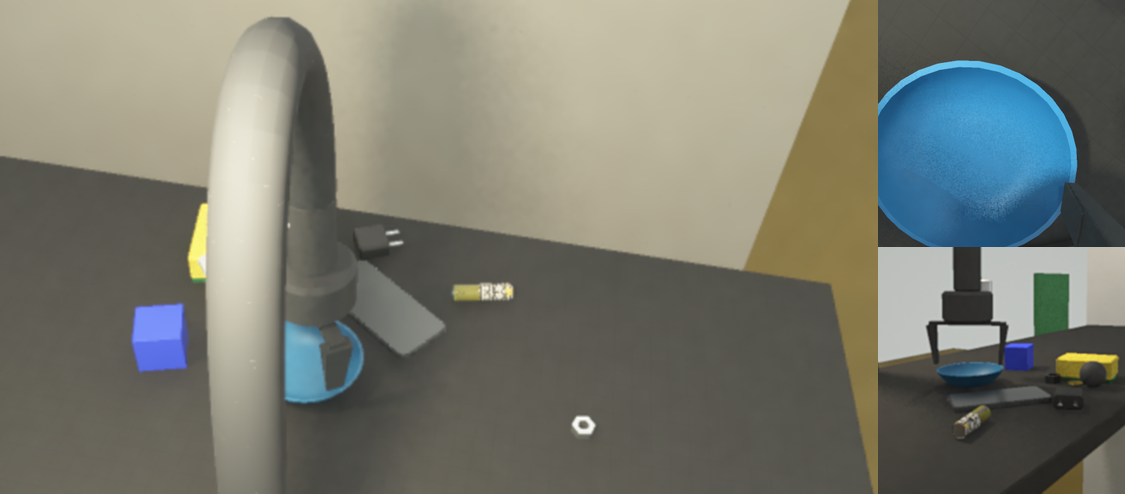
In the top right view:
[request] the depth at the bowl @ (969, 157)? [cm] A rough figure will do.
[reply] About 15 cm.
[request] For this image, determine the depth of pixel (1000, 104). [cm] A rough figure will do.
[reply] About 14 cm.
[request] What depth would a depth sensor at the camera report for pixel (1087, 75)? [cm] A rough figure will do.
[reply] About 14 cm.
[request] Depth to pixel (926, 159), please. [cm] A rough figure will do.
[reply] About 15 cm.
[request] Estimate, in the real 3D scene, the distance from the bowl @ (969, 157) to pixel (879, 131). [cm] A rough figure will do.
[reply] About 5 cm.
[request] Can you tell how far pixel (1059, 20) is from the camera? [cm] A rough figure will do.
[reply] About 14 cm.
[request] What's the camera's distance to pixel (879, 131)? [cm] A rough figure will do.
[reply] About 13 cm.
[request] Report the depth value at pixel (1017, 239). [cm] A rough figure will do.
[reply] About 15 cm.
